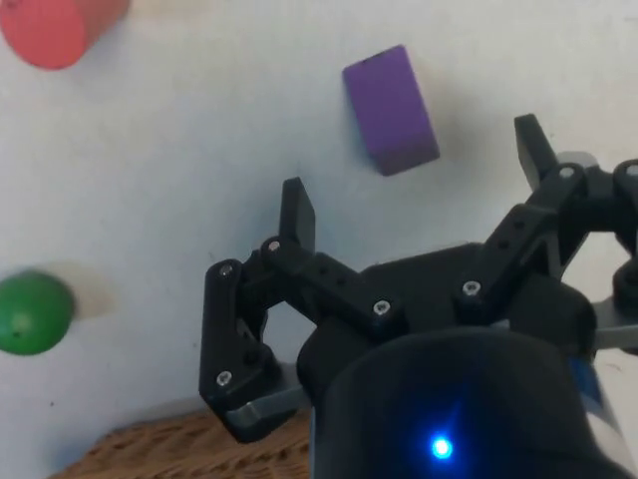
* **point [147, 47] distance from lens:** 26.1 centimeters
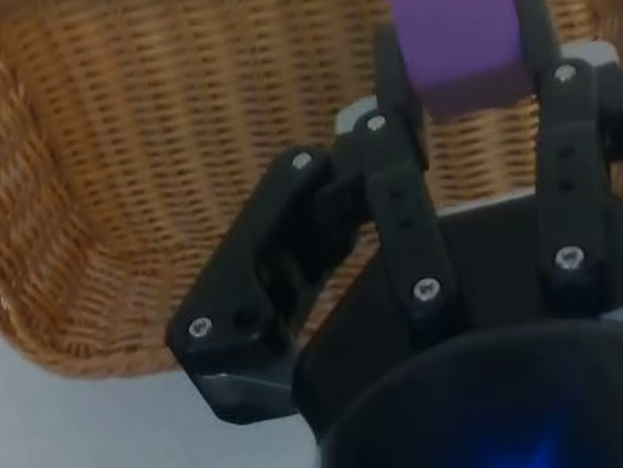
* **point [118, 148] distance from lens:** 42.7 centimeters
